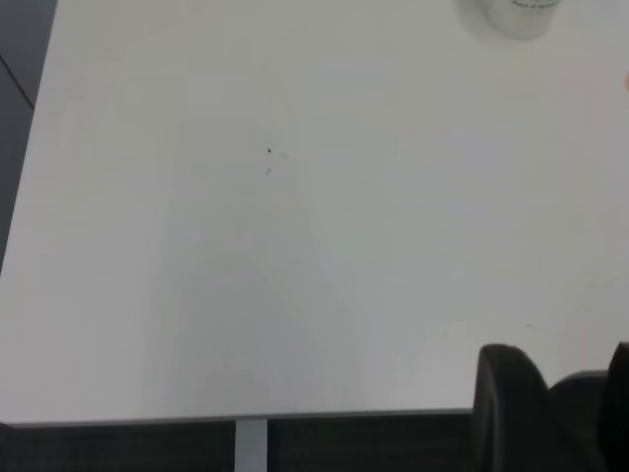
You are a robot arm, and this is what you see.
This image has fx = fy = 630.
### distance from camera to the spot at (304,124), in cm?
It's about 57.9cm away.

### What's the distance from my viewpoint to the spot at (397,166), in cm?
It's 55.5cm away.

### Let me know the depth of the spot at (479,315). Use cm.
That's 48.8cm.

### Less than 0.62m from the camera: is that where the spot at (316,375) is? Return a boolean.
true

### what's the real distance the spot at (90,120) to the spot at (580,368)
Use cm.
About 46.8cm apart.

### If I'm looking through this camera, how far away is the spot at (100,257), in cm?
About 52.1cm from the camera.

